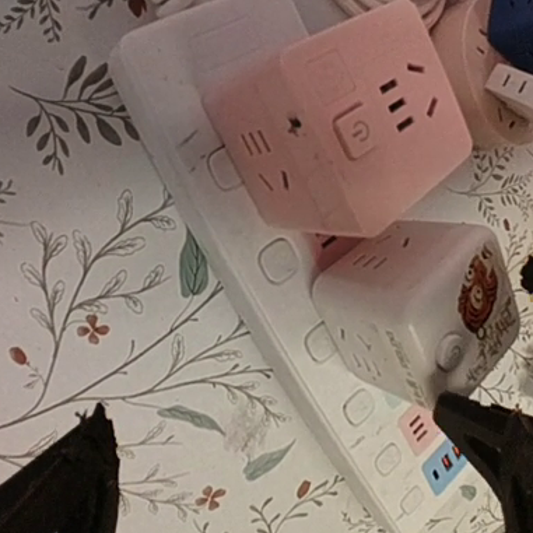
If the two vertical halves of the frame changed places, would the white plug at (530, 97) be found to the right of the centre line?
no

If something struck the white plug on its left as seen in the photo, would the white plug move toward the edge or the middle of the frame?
the edge

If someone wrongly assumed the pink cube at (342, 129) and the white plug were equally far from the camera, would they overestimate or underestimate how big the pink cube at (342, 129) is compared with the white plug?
overestimate

